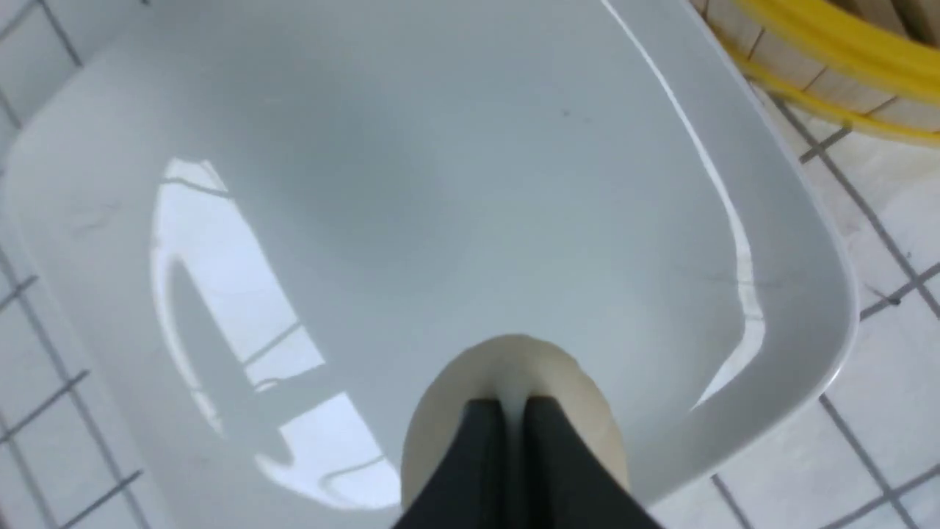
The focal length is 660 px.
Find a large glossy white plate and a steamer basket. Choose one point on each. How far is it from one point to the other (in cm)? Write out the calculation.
Large glossy white plate: pixel (367, 184), depth ≈ 23.7 cm
Steamer basket: pixel (830, 52), depth ≈ 14.8 cm
Difference in the image plane ≈ 11.9 cm
Depth difference = 23.7 − 14.8 = 8.9 cm
Straight-line distance = √(difference in the image plane² + depth difference²) = √(11.9² + 8.9²) = 14.9 cm
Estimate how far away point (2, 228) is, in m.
0.28
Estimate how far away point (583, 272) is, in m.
0.21
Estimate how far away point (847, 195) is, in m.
0.20
